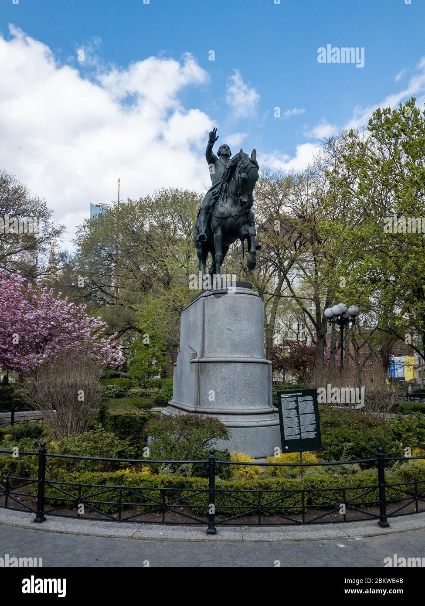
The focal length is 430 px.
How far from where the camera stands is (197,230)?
13.0 meters

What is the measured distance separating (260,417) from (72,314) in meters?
22.1

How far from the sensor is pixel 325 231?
2564 cm

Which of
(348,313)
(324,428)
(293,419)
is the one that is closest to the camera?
(293,419)

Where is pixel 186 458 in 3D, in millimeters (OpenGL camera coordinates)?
(-496, -2997, -8336)

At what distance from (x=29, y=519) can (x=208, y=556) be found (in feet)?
10.4

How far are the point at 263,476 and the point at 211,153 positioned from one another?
9.00m

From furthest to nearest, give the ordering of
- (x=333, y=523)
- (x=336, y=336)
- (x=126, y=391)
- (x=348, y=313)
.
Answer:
(x=336, y=336) → (x=126, y=391) → (x=348, y=313) → (x=333, y=523)

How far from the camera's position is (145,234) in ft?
120

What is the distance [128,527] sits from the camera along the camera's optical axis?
258 inches

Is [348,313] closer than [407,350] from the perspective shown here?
Yes

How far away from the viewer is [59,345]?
78.2 ft

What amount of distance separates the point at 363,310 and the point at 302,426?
18.0 m

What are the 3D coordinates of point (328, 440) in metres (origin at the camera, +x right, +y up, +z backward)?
(2.74, -3.27, -10.24)

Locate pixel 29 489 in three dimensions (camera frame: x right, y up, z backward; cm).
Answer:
(-363, -370, -857)

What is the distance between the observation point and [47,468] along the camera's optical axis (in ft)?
27.3

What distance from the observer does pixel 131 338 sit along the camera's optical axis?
4597 centimetres

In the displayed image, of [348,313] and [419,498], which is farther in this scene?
[348,313]

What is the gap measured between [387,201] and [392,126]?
12.5 feet

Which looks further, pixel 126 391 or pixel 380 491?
pixel 126 391

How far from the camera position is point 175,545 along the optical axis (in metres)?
5.94

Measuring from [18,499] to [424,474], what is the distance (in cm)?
761

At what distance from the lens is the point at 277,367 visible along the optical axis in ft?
106
